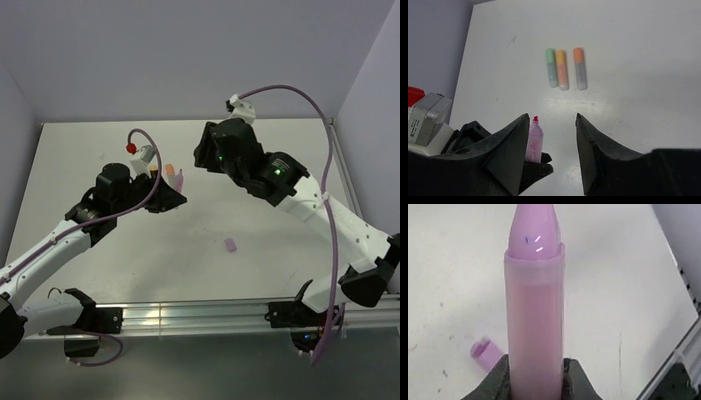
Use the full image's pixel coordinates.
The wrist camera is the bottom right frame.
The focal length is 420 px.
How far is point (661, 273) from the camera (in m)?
0.671
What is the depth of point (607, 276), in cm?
56.9
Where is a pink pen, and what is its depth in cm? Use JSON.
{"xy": [535, 292], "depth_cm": 9.9}
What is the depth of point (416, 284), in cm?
37.3
